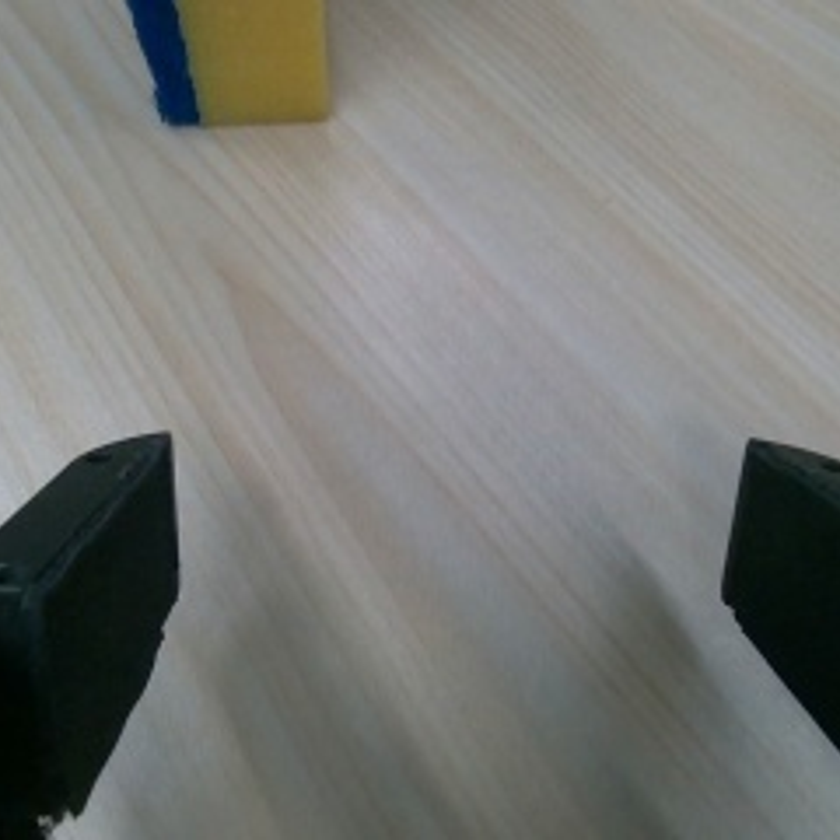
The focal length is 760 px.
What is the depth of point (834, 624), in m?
0.075
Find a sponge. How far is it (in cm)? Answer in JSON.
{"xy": [236, 50], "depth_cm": 14.1}
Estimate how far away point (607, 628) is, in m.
0.115
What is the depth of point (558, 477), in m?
0.125
